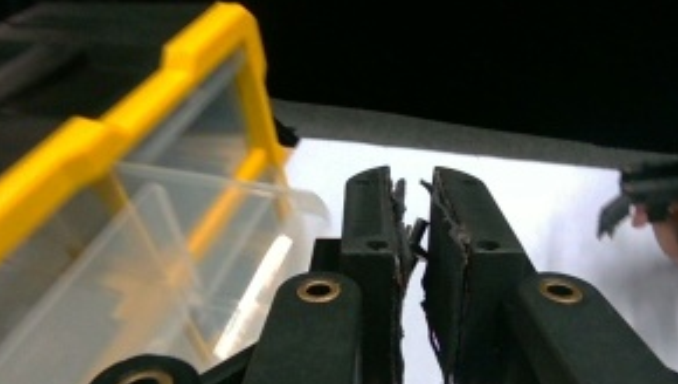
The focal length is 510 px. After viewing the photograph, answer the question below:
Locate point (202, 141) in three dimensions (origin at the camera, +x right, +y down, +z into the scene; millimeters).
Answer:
(-79, -29, 298)

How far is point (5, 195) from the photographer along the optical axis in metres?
0.184

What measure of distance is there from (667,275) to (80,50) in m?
0.543

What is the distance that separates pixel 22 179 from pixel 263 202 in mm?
88

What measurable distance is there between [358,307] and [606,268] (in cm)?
52.4

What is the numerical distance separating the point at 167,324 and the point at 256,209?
8.3cm

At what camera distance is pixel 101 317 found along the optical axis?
0.204m

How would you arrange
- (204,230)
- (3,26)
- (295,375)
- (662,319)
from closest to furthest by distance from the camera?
(295,375), (204,230), (3,26), (662,319)

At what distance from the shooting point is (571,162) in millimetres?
1490

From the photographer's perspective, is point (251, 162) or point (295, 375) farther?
point (251, 162)

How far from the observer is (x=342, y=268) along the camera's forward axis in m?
0.079

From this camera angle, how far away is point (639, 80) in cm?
132.1

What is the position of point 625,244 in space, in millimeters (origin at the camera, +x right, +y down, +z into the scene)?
(309, 57, 531)

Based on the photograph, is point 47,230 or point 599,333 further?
point 47,230

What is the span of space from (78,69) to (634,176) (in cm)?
41.9

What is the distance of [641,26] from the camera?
4.016 ft

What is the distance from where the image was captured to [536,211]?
1.913ft

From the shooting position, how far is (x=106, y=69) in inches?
10.70

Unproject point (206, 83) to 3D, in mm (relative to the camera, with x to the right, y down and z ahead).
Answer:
(-71, -59, 279)

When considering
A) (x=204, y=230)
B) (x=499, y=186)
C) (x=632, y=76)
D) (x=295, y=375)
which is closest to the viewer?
(x=295, y=375)

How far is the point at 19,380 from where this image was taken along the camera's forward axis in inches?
6.68

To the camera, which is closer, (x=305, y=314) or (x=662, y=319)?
(x=305, y=314)
